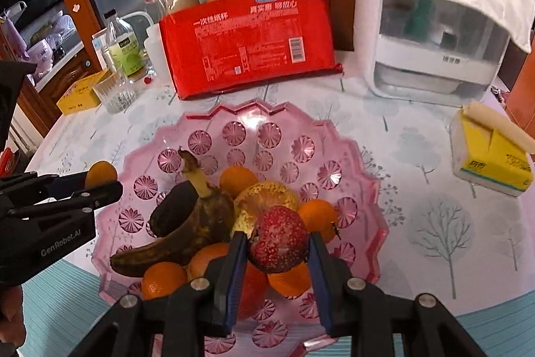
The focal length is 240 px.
(1) Looking at this photo, is the orange located at (x=163, y=278) or the red speckled fruit located at (x=279, y=235) farther from where the picture was taken?
[a] the red speckled fruit
[b] the orange
Solution: [b]
(2) Is the red speckled fruit located at (x=279, y=235)'s width bigger than 7 centimetres?
[a] No
[b] Yes
Solution: [a]
(3) How distant is the red speckled fruit located at (x=279, y=235) from the orange located at (x=163, y=278)?
[a] 18 centimetres
[b] 12 centimetres
Solution: [b]
